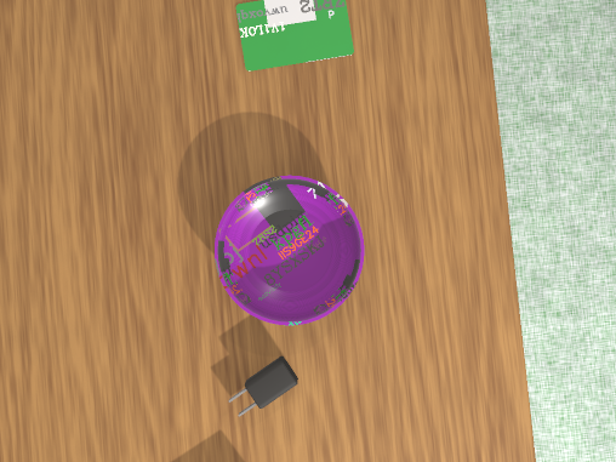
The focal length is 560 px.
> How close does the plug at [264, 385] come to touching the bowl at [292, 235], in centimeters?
2.7 cm.
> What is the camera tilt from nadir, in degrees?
2°.
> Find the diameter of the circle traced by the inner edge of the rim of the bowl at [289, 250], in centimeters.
10.4 cm.
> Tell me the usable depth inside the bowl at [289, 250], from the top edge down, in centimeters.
2.2 cm.
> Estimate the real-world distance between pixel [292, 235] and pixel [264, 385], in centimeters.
11.2 cm.
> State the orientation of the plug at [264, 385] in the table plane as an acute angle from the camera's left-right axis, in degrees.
35°.
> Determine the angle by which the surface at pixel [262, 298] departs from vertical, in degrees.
54°.
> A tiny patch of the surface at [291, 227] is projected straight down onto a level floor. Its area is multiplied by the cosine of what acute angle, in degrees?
0°.
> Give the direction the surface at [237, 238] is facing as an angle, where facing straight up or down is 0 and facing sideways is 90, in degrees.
35°.
